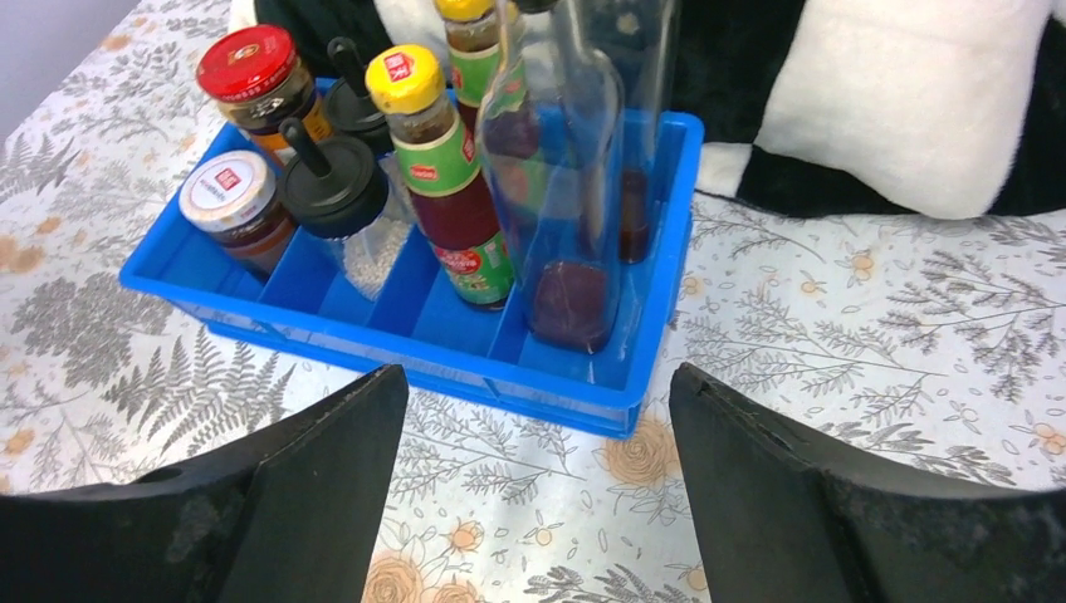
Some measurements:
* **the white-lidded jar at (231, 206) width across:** 2.9 in
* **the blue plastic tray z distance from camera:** 10.6 in
